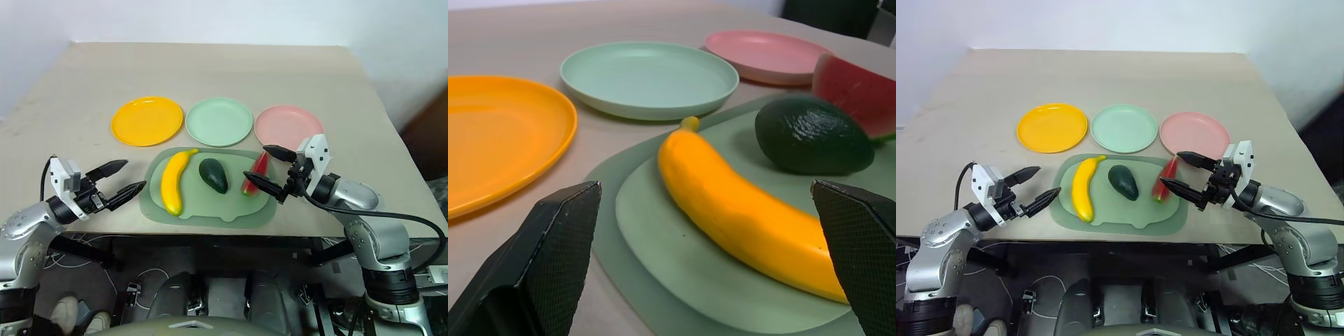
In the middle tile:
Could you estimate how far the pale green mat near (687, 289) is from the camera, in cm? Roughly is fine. Approx. 15 cm
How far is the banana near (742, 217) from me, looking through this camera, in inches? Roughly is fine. Approx. 6 in
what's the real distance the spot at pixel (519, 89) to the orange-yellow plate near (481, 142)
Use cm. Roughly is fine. Approx. 8 cm
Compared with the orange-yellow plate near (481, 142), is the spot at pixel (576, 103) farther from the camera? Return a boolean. True
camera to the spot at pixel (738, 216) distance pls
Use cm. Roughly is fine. Approx. 16 cm
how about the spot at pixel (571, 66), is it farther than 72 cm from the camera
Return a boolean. False
